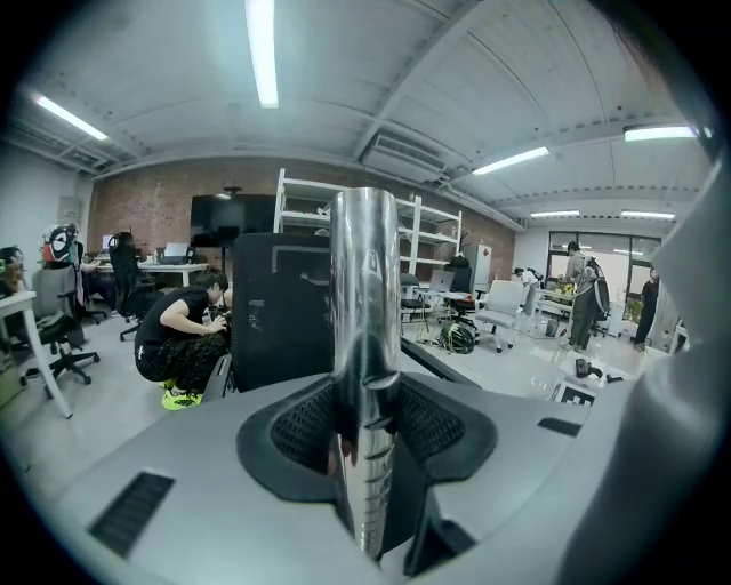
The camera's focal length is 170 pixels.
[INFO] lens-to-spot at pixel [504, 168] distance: 251cm
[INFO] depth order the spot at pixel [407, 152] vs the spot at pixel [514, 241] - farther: the spot at pixel [514, 241]
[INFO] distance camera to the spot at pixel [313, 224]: 273cm
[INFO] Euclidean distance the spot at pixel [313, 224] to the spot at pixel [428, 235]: 201cm
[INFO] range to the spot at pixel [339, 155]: 278cm
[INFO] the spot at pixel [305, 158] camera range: 258cm
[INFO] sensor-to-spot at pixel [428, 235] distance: 291cm
